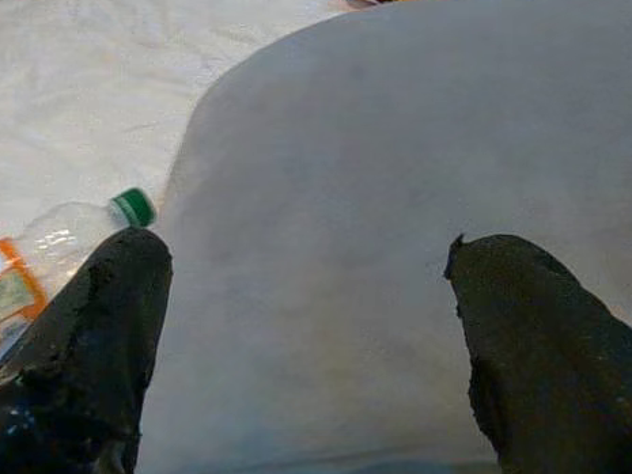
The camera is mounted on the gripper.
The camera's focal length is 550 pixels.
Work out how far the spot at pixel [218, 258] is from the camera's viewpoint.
18.7 centimeters.

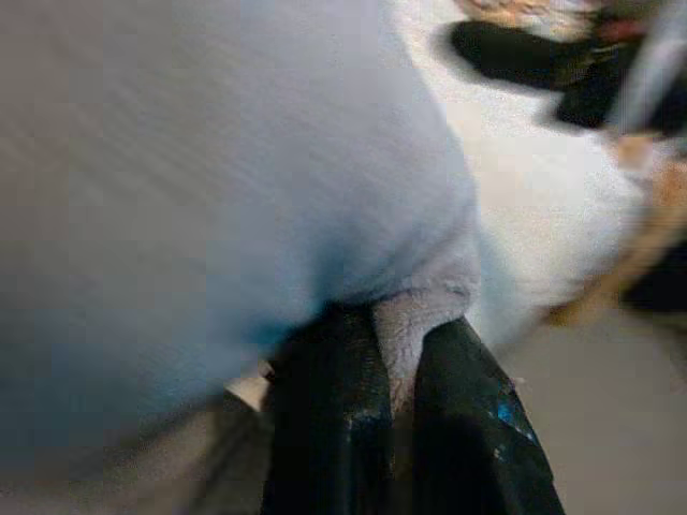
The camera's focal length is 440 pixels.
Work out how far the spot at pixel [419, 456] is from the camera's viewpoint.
6.3 centimeters.

